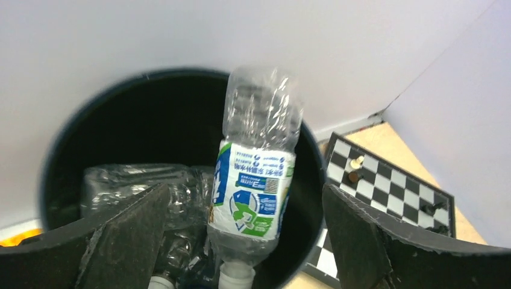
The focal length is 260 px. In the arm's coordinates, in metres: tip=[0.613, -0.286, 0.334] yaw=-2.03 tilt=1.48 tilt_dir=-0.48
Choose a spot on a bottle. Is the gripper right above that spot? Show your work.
Bottle: pixel (263, 111)
Where the gripper would land: (228, 226)
Gap right in the image ≈ 0.016 m
Gap up in the image ≈ 0.079 m
Image right, in the arm's axes = (cos(yaw), sin(yaw)) = (cos(-2.03), sin(-2.03)) = (-0.443, -0.896)
Image up, in the arm's axes = (-sin(yaw), cos(yaw)) = (0.896, -0.443)
Move = gap right × image right + gap up × image up = 0.016 × (-0.443, -0.896) + 0.079 × (0.896, -0.443) = (0.064, -0.049) m
New position = tip + move = (0.613, -0.286) + (0.064, -0.049) = (0.677, -0.335) m
Distance to move = √(0.064² + (-0.049)²) = 0.081 m
Lined up (within 0.02 m)? 0.081 ≥ 0.02, so no
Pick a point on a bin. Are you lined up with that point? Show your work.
Bin: pixel (151, 120)
Where the gripper would land: (228, 226)
Gap right in the image ≈ -0.087 m
Gap up in the image ≈ 0.119 m
Image right, in the arm's axes = (cos(yaw), sin(yaw)) = (cos(-2.03), sin(-2.03)) = (-0.443, -0.896)
Image up, in the arm's axes = (-sin(yaw), cos(yaw)) = (0.896, -0.443)
Move = gap right × image right + gap up × image up = -0.087 × (-0.443, -0.896) + 0.119 × (0.896, -0.443) = (0.145, 0.025) m
New position = tip + move = (0.613, -0.286) + (0.145, 0.025) = (0.758, -0.261) m
Distance to move = √(0.145² + 0.025²) = 0.147 m
Lined up (within 0.02 m)? 0.147 ≥ 0.02, so no
